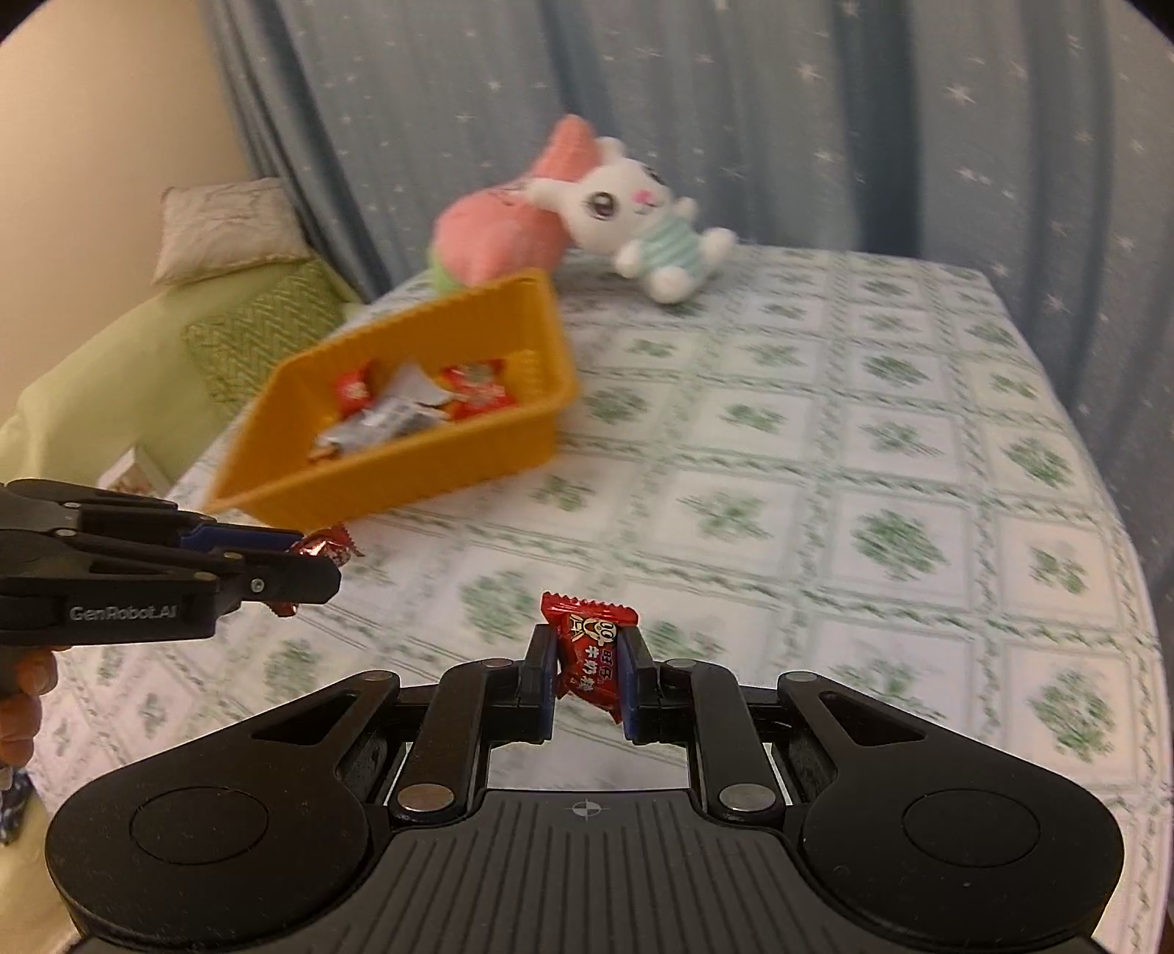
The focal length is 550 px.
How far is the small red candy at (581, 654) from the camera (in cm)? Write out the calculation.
Physical size ≈ 2.5 cm
Edge pixels: (574, 693), (591, 601)
Apparent size = √((591 - 574)² + (693 - 601)²) = 94 px
Distance = focal length · physical size / apparent size = 550 · 2.5 / 94 = 14.6 cm
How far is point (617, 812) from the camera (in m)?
0.055
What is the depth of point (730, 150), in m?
0.621
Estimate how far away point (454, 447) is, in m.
0.324
